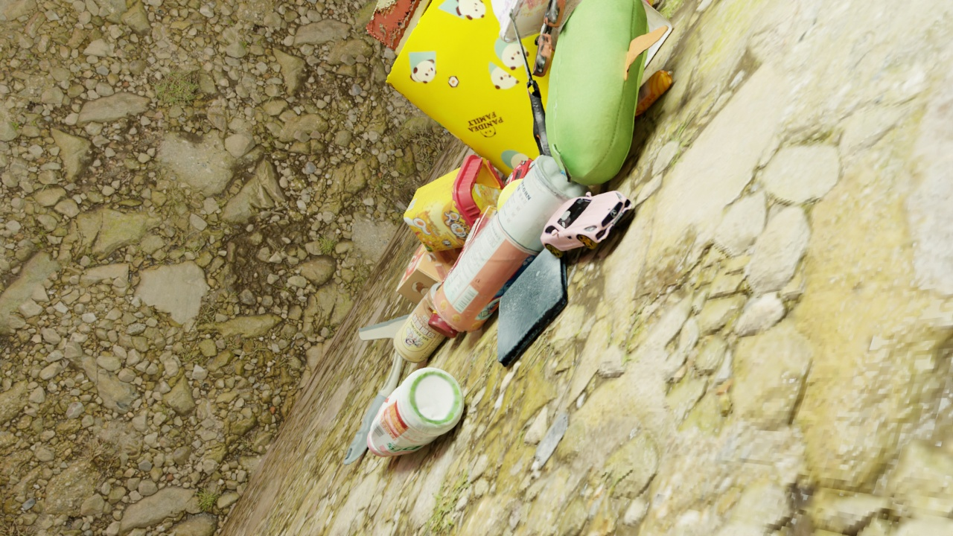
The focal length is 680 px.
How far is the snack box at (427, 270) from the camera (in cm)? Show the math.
Edge pixels: (434, 256), (406, 298)
True size across the line of sight ~ 8.1 cm
Size in the image = sqrt((434 - 406)**2 + (298 - 256)**2) = 50 px
Distance = focal length * true size / size in the image = 680 * 8.1 / 50 = 110.2 cm
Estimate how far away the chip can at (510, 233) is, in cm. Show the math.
Edge pixels: (561, 171), (445, 322)
True size across the line of sight ~ 20.9 cm
Size in the image = sqrt((561 - 445)**2 + (322 - 171)**2) = 190 px
Distance = focal length * true size / size in the image = 680 * 20.9 / 190 = 74.8 cm
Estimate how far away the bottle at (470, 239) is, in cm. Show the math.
Edge pixels: (489, 205), (447, 337)
True size across the line of sight ~ 17.9 cm
Size in the image = sqrt((489 - 447)**2 + (337 - 205)**2) = 139 px
Distance = focal length * true size / size in the image = 680 * 17.9 / 139 = 87.6 cm
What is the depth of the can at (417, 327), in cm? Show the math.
Edge pixels: (429, 293), (411, 362)
True size across the line of sight ~ 9.9 cm
Size in the image = sqrt((429 - 411)**2 + (362 - 293)**2) = 71 px
Distance = focal length * true size / size in the image = 680 * 9.9 / 71 = 94.8 cm
